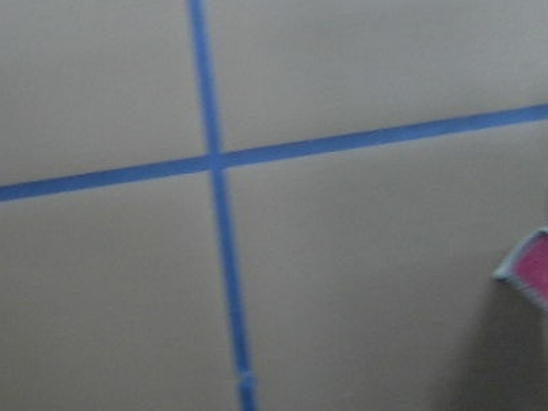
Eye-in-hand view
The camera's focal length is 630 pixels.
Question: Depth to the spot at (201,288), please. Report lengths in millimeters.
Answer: 393 millimeters

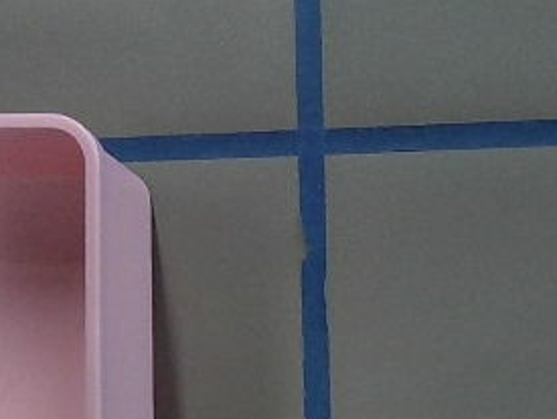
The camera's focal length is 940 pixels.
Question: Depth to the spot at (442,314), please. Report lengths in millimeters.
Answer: 359 millimeters

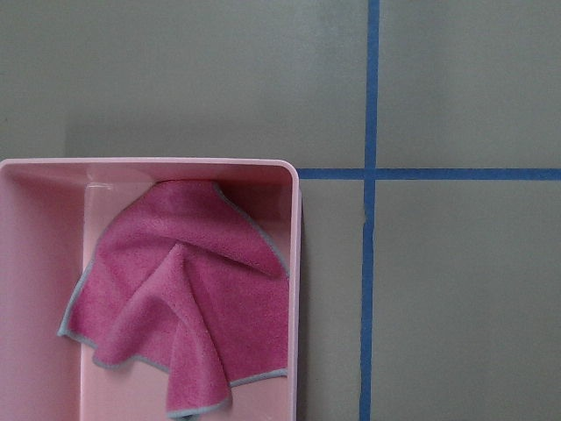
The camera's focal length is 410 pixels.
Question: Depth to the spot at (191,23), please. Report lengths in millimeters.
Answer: 405 millimeters

